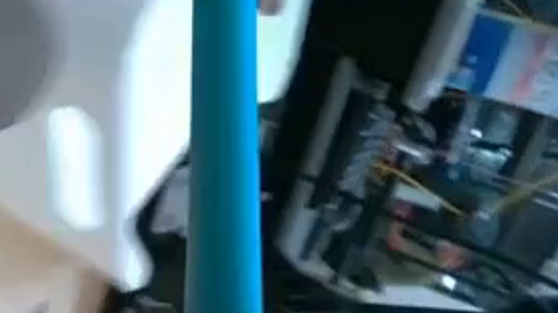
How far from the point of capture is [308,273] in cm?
49.0

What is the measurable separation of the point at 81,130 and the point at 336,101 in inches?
23.88

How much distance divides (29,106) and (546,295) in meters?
0.547

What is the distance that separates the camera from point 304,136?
80.1cm

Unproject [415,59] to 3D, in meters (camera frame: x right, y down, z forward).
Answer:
(0.144, -0.105, 0.779)

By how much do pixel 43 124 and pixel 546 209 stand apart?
4.217 meters

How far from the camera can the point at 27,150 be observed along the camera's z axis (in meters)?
0.236

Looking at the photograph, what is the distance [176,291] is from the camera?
49.6cm

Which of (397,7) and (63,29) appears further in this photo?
(397,7)

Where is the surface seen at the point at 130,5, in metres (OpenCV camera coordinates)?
(-0.044, -0.045, 0.192)

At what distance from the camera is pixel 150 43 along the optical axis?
204mm

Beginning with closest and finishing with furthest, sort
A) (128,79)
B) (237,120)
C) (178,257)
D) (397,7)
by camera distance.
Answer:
1. (237,120)
2. (128,79)
3. (178,257)
4. (397,7)

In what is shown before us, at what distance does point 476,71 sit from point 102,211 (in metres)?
0.777

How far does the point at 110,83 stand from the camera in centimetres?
19.8

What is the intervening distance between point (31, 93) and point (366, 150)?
2.550 ft

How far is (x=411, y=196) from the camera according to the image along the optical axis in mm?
3642

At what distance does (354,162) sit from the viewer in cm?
86.0

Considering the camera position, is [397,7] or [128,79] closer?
[128,79]

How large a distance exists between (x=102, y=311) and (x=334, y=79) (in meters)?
0.427

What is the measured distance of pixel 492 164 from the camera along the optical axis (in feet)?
12.777

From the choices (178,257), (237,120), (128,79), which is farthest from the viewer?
(178,257)

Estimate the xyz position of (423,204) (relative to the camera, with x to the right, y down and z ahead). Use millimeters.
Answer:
(737, 266, 3660)
